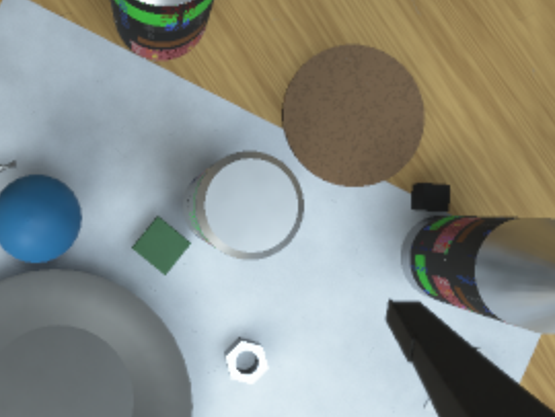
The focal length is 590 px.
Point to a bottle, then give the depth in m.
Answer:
(525, 272), 0.321 m

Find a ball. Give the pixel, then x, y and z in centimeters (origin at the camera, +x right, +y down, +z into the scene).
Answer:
[35,218], at (-14.5, 0.6, 33.6)

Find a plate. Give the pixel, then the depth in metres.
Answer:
(56, 413), 0.389 metres

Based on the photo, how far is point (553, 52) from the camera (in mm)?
470

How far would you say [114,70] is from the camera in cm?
40.0

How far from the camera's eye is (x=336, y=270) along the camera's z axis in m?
0.435

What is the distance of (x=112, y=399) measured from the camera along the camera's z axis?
15.64 inches

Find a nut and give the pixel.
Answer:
(253,368)

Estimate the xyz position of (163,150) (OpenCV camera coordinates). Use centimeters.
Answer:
(-8.2, -4.1, 40.8)

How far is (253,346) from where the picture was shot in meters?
0.408

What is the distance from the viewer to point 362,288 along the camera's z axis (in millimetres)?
439

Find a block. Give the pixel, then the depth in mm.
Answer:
[161,245], 393 mm

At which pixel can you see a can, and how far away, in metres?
[245, 206], 0.285 metres

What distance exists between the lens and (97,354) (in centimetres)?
39.5

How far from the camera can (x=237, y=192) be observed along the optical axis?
28.4cm
